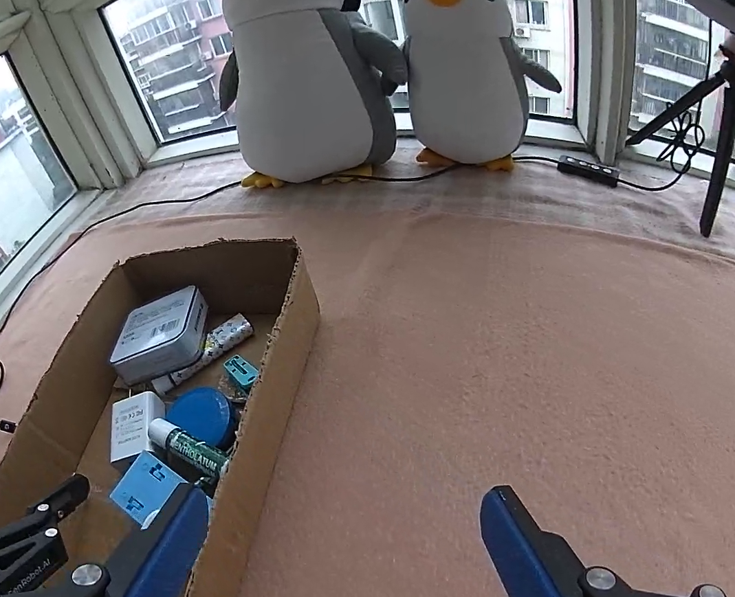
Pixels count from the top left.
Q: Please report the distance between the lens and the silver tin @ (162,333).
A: 26.1 cm.
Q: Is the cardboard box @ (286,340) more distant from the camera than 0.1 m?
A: Yes.
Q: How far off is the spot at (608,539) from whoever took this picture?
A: 16.5 cm.
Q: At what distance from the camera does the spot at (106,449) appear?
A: 24.6 cm.
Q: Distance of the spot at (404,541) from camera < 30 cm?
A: Yes.
